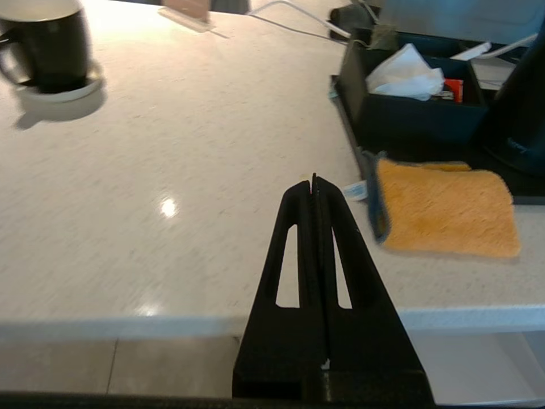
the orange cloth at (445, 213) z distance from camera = 14.6 inches
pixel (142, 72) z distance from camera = 19.7 inches
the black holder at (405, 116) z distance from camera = 17.3 inches
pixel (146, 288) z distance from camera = 11.6 inches
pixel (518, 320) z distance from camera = 13.5 inches
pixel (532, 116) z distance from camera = 16.9 inches
